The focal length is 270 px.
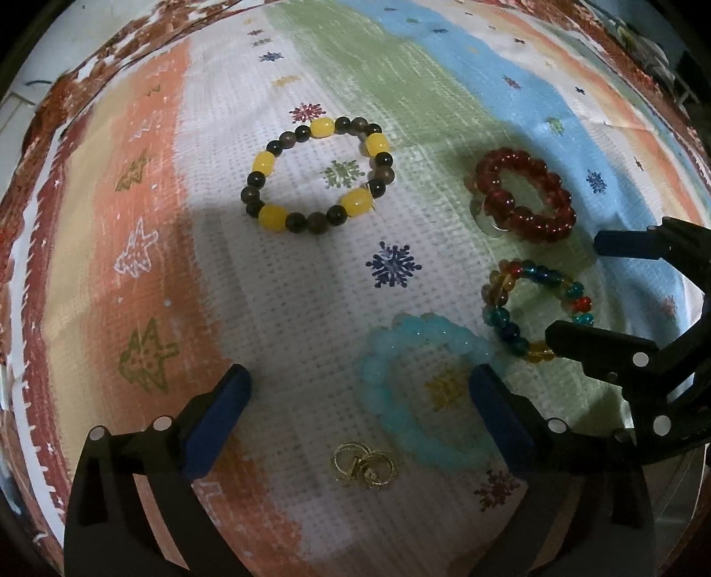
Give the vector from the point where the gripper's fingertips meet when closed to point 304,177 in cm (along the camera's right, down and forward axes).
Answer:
(-2.9, -9.5, 0.1)

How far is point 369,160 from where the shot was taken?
135 millimetres

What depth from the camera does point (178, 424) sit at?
6.2cm

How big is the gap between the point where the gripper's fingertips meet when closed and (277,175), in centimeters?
10.7

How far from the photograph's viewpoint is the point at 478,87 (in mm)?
161

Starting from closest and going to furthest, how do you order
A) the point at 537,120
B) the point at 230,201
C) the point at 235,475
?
the point at 235,475
the point at 230,201
the point at 537,120

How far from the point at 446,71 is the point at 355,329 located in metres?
0.22

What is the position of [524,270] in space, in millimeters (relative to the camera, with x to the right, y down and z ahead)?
(82, -11, 118)

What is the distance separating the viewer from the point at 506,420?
0.231 ft

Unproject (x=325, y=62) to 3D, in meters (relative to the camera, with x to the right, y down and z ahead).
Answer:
(-0.028, -0.193, 0.166)

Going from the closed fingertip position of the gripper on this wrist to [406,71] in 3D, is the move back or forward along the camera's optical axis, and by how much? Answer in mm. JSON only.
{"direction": "forward", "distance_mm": 33}

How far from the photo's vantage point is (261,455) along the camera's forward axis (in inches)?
3.70

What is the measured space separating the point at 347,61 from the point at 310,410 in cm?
25.0

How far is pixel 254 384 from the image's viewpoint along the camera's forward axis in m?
0.10

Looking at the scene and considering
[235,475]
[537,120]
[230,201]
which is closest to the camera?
[235,475]

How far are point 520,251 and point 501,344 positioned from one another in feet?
0.16

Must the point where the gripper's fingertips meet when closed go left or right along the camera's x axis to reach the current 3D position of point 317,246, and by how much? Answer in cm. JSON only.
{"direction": "left", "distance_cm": 1.9}

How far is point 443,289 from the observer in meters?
0.12

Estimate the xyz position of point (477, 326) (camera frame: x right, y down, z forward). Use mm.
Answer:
(52, 15, 112)

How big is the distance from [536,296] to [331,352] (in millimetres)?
103

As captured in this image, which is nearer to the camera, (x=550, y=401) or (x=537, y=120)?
(x=550, y=401)

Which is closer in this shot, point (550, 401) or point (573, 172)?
point (550, 401)

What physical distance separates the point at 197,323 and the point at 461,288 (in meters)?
0.12

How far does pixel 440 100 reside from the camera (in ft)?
0.50

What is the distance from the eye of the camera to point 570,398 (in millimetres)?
103
